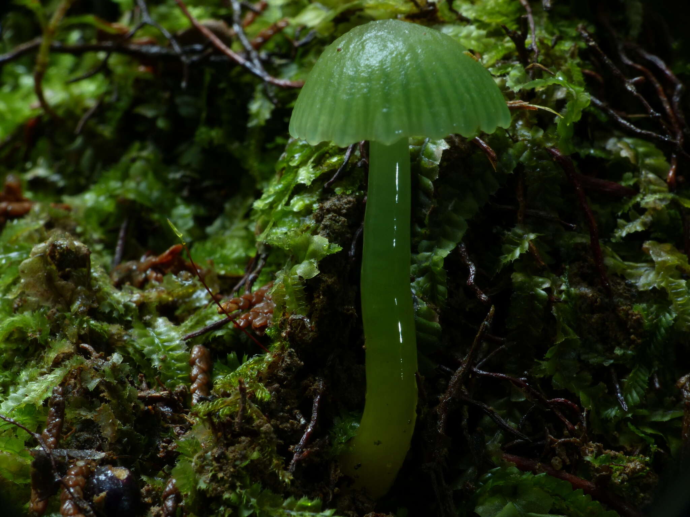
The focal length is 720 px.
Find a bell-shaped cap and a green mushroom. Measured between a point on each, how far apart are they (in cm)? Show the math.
Bell-shaped cap: at (395, 88), depth ~ 5.8 cm
Green mushroom: at (390, 113), depth ~ 5.7 cm
Difference in the image plane ~ 0.2 cm
Depth difference = 5.8 - 5.7 = 0.1 cm
Straight-line distance = sqrt(difference in the image plane**2 + depth difference**2) = sqrt(0.2**2 + 0.1**2) = 0.2 cm
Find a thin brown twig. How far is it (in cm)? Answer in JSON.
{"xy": [586, 212], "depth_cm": 7.9}
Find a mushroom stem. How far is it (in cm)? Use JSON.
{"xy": [385, 325], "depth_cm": 6.6}
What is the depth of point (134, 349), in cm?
7.8
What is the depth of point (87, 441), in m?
0.07
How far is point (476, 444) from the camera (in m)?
0.07
